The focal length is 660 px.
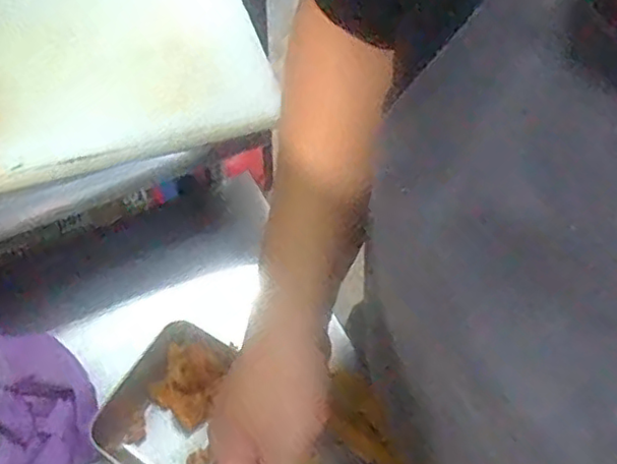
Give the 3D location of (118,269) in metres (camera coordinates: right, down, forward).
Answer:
(-0.201, 0.039, 0.684)

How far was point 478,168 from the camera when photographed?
0.879 feet

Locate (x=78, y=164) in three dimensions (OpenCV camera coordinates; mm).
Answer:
(-208, -61, 576)

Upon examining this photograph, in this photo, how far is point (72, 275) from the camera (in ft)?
2.203

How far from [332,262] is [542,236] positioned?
0.568ft

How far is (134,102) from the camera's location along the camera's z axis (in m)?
0.621

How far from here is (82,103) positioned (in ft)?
2.041

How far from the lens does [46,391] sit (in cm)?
57.8

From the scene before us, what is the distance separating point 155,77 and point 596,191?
1.630ft

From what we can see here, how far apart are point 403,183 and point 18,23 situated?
52.5 cm

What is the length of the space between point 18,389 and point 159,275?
0.182 metres

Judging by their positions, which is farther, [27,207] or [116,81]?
[116,81]

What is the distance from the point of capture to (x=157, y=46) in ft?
2.202

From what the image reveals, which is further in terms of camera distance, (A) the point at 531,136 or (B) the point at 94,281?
(B) the point at 94,281

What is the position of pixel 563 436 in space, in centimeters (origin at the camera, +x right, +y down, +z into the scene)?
(9.9, 7.9, 27.9)

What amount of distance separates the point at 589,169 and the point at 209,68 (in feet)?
1.571

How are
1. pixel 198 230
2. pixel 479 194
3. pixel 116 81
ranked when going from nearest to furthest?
pixel 479 194 < pixel 116 81 < pixel 198 230

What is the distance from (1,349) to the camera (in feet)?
1.950

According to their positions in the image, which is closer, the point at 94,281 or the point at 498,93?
the point at 498,93

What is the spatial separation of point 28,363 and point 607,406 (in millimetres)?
496

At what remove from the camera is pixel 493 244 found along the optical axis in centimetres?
27.7

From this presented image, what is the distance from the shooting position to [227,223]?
0.710 meters

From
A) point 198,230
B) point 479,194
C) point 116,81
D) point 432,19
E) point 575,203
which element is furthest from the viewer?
point 198,230
